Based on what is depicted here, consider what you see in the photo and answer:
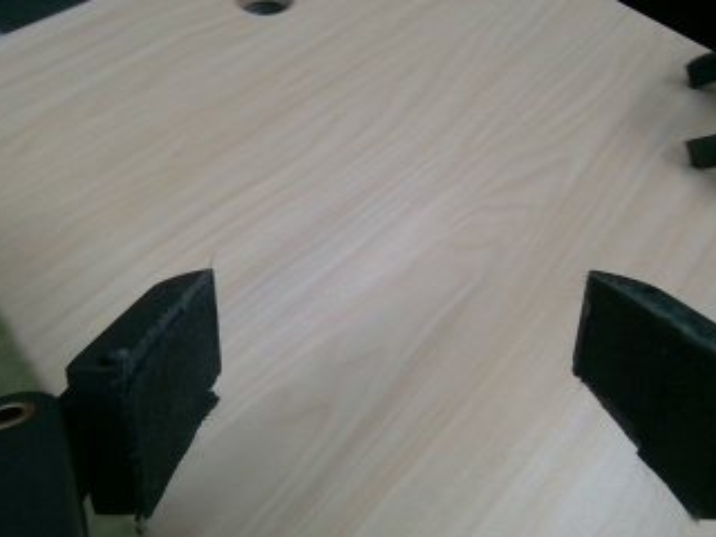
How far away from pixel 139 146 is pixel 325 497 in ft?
0.792

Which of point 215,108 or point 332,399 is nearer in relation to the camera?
point 332,399

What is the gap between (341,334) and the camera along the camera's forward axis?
26.2 centimetres

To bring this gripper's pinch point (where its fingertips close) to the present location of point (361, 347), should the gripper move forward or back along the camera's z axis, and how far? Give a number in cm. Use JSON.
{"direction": "forward", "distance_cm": 14.6}

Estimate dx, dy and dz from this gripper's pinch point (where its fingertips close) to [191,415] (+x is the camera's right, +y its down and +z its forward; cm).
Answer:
(-3.7, 1.7, -3.1)

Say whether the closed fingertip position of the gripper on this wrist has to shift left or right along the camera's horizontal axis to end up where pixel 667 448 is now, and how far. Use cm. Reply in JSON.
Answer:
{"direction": "right", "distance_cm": 3.8}

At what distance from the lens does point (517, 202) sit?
320 millimetres

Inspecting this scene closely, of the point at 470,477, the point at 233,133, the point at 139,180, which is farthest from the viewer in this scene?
the point at 233,133

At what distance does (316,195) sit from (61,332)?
6.31 inches

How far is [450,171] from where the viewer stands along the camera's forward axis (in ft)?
1.076

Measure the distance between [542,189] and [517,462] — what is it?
0.591ft

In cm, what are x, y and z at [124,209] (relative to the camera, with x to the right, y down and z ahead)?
(-14.0, -3.5, 28.9)

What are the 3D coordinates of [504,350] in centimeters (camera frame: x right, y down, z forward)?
(8.0, 4.5, 26.7)

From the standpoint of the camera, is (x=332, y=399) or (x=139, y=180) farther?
(x=139, y=180)

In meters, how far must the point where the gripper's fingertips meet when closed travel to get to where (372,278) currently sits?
0.167

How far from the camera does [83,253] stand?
0.272 m

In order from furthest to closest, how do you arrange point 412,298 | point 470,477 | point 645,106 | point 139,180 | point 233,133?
point 645,106 > point 233,133 > point 139,180 > point 412,298 > point 470,477

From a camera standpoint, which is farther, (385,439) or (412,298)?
(412,298)

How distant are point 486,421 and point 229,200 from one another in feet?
0.639

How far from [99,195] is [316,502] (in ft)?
0.709

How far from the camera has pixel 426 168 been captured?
327 millimetres

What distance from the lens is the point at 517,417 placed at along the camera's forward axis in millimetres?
249

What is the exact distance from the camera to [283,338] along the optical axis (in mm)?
258

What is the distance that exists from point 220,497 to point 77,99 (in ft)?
0.909

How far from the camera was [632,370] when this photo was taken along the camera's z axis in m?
0.080

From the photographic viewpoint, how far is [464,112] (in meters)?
0.357

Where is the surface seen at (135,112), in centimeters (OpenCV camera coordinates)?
(-15.1, -10.5, 32.7)
